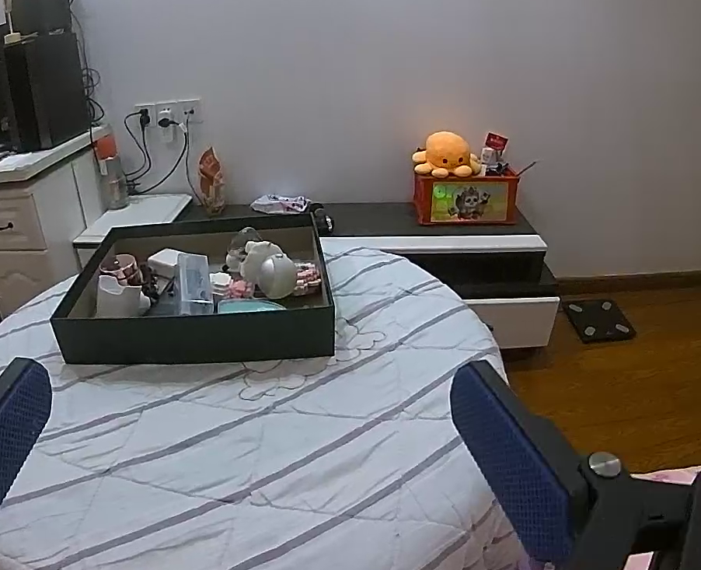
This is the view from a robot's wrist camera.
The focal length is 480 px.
is the spot at pixel (181, 568) more distant from the lens than the spot at pixel (550, 25)
(yes/no)
Answer: no
is the spot at pixel (57, 557) more distant from the lens than the spot at pixel (539, 186)
(yes/no)
Answer: no
is the spot at pixel (392, 451) more distant from the lens than the spot at pixel (287, 221)
(yes/no)
Answer: no
